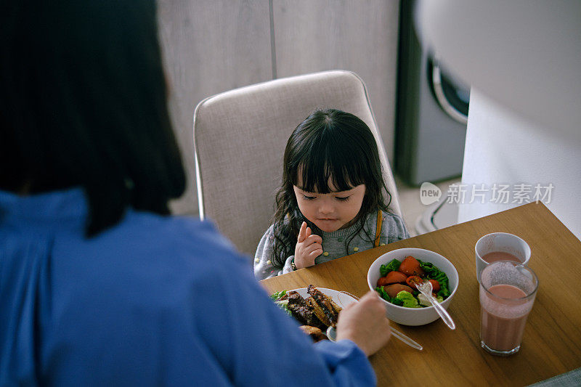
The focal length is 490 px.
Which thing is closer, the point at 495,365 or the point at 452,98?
the point at 495,365

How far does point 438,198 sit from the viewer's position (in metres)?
2.59

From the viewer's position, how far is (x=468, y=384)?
822mm

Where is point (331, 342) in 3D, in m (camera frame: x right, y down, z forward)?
(0.06, 0.23, 0.77)

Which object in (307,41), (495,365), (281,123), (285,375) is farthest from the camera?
(307,41)

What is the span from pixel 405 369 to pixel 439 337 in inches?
4.0

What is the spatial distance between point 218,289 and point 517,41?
338 mm

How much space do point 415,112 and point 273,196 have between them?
4.46ft

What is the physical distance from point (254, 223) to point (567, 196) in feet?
2.90

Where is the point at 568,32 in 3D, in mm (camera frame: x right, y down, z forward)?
(145, -84, 254)

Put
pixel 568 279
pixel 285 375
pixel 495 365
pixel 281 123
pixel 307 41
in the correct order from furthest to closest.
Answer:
pixel 307 41
pixel 281 123
pixel 568 279
pixel 495 365
pixel 285 375

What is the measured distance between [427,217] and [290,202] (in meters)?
1.38

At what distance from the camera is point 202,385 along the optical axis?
1.59 feet

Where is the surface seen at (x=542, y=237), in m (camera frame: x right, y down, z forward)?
(0.59, 0.10, 1.13)

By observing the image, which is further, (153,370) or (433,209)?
(433,209)

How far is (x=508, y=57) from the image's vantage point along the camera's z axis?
0.86ft

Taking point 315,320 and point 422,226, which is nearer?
point 315,320

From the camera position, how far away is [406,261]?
100cm

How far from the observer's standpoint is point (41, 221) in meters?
0.47

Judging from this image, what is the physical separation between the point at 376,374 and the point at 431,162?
78.3 inches

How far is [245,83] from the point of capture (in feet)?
7.77

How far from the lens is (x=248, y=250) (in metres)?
1.45

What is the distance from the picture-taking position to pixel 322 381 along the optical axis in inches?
23.8
